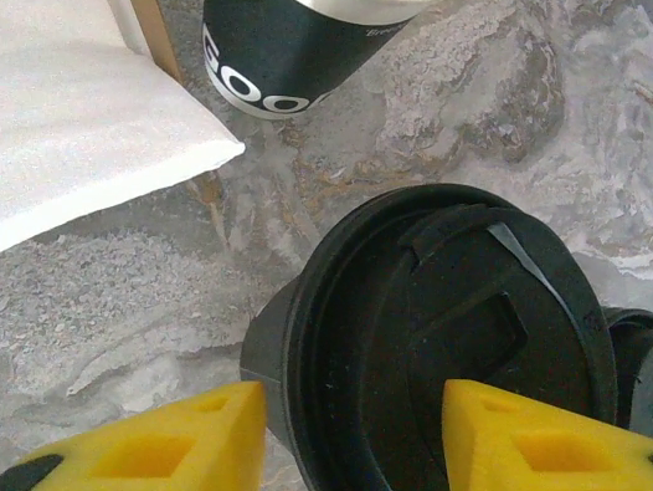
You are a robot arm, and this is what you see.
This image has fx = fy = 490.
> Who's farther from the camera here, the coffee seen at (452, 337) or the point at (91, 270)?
the point at (91, 270)
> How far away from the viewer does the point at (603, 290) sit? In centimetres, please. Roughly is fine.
29 centimeters
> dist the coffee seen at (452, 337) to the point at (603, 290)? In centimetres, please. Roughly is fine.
24 centimeters
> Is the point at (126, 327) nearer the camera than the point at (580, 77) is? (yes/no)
yes
